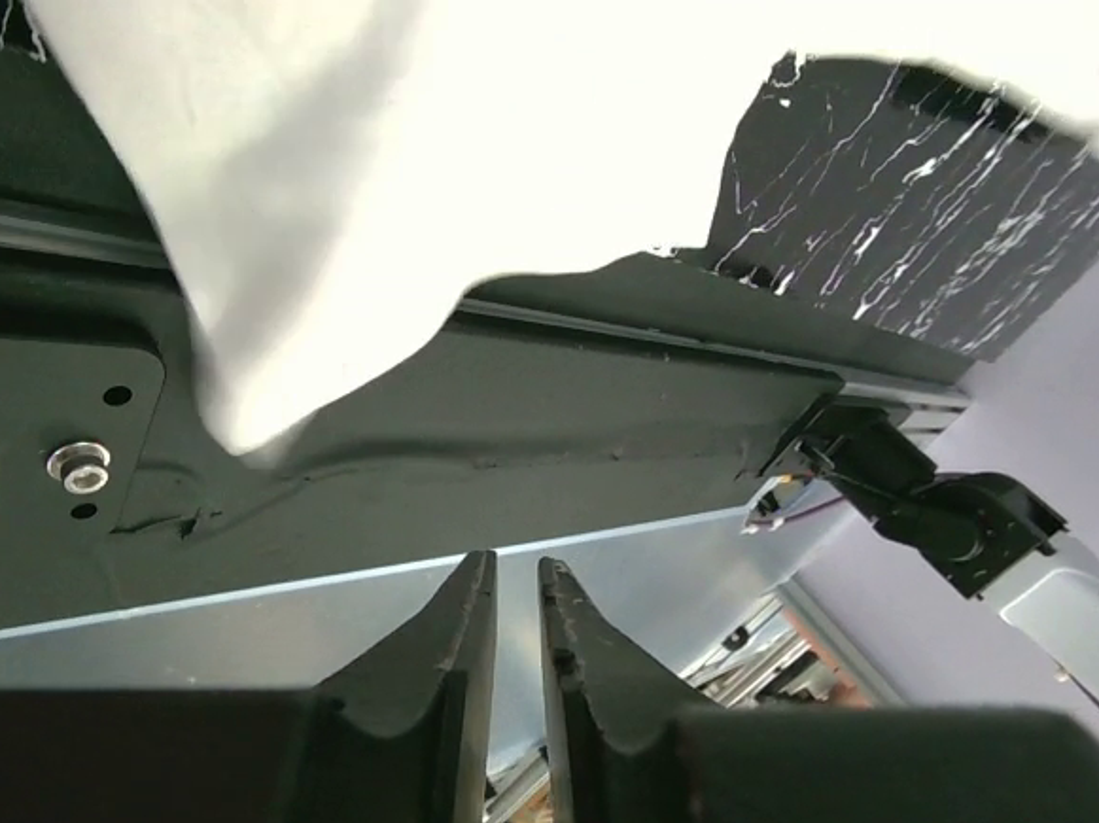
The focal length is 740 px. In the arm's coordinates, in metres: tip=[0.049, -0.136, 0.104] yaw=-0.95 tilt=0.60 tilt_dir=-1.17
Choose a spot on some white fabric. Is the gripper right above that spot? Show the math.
White fabric: pixel (341, 161)
Spot straight below the gripper: (332, 297)
Error right in the picture ~ 0.013 m
Error up in the picture ~ 0.030 m
Picture right, in the arm's axes = (cos(yaw), sin(yaw)) = (cos(-0.95), sin(-0.95)) = (0.582, -0.813)
Picture up, in the arm's axes = (-sin(yaw), cos(yaw)) = (0.813, 0.582)
Move = error right * picture right + error up * picture up = 0.013 * (0.582, -0.813) + 0.030 * (0.813, 0.582) = (0.032, 0.007) m
New position = tip + move = (0.049, -0.136) + (0.032, 0.007) = (0.081, -0.129) m
Distance to move = sqrt(0.032**2 + 0.007**2) = 0.033 m
Lined up (within 0.02 m)? 0.033 >= 0.02, so no
